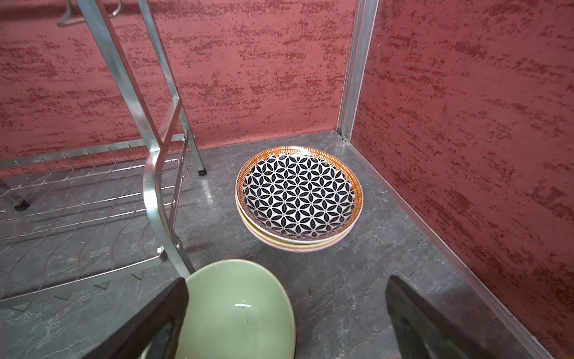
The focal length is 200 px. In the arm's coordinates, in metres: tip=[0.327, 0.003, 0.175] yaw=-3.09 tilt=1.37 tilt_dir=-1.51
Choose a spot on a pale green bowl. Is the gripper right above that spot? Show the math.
Pale green bowl: pixel (240, 320)
Going straight down, the gripper lands at: (286, 351)
Error right in the picture ≈ -0.047 m
Error up in the picture ≈ 0.033 m
Picture right, in the arm's axes = (cos(yaw), sin(yaw)) = (cos(-3.09), sin(-3.09)) = (-0.999, -0.052)
Picture up, in the arm's axes = (-sin(yaw), cos(yaw)) = (0.052, -0.999)
Move = error right * picture right + error up * picture up = -0.047 * (-0.999, -0.052) + 0.033 * (0.052, -0.999) = (0.049, -0.031) m
New position = tip + move = (0.327, 0.003) + (0.049, -0.031) = (0.376, -0.028) m
Distance to move = sqrt(0.049^2 + (-0.031)^2) = 0.058 m
Lined up (within 0.02 m)? 0.058 >= 0.02, so no
